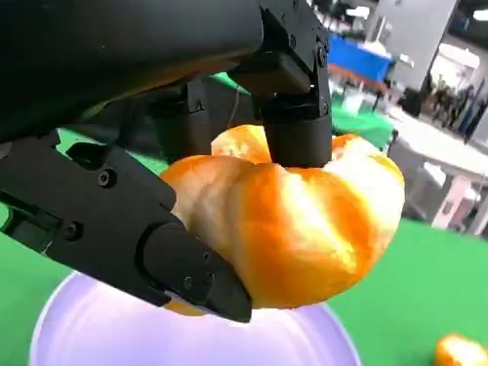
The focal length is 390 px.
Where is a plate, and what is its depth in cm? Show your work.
Position in the image: (101, 350)
Opposite edges: (34, 331), (345, 331)
Span in pixels = 345 - 34 = 311 px
Physical span: about 19.3 cm
Distance from the camera = focal length * physical span / span in pixels = 390 * 19.3 / 311 = 24.2 cm
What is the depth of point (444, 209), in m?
1.286
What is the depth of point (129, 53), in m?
0.063
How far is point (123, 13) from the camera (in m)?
0.062
